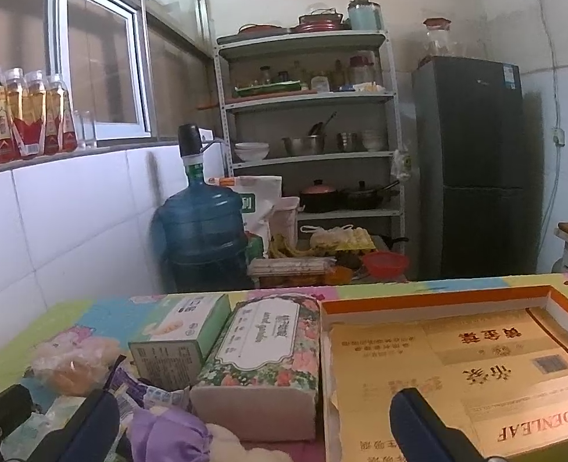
I want to know how far the spot at 150,173 is from the camera. Report lengths in cm.
106cm
Locate a green box with one point.
179,338
Where in the image can you see the floral tissue pack?
266,362
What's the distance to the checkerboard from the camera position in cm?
not in frame
Locate the open orange-rimmed cardboard box and estimate the distance from the camera (cm).
481,379, 25cm
